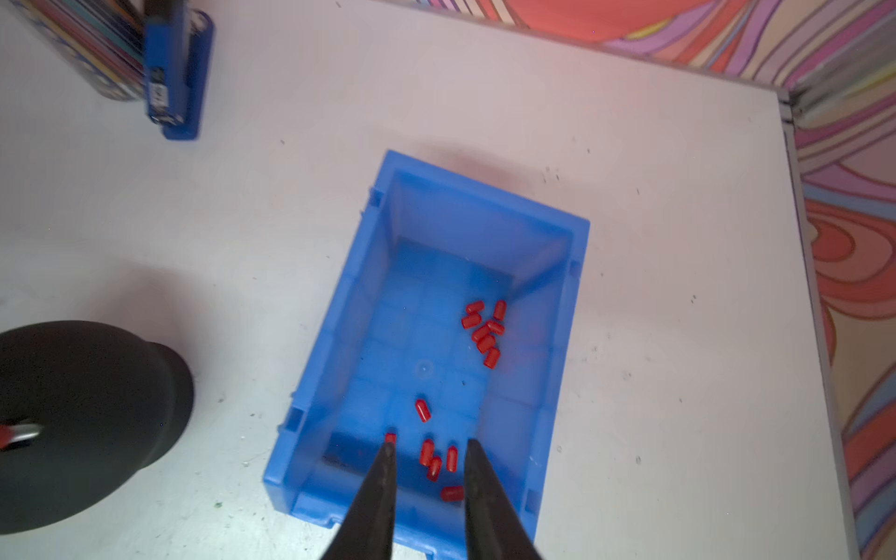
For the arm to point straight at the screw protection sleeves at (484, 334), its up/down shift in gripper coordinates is 0.09 m down.
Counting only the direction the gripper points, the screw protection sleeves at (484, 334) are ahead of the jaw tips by 0.19 m.
